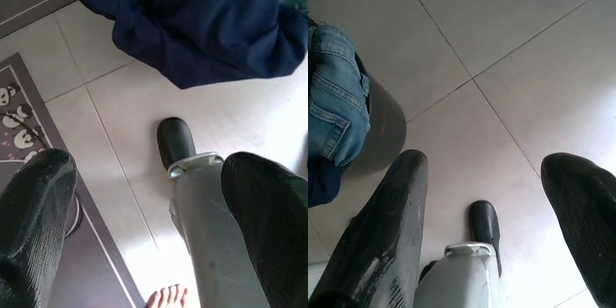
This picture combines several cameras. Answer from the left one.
**Does the camera see the point at x=252, y=96 at a greater distance than the point at x=210, y=10? Reply YES or NO.**
YES

**Hey, which is nearer the camera, the point at x=109, y=190 or the point at x=54, y=239?**
the point at x=54, y=239

**depth from camera for the point at x=218, y=143
Round it.**
0.65 m

**What's the depth of the point at x=279, y=128 in this frame? Round it.**
0.64 m

**Depth reading at the point at x=136, y=198? Round it.**
0.68 m

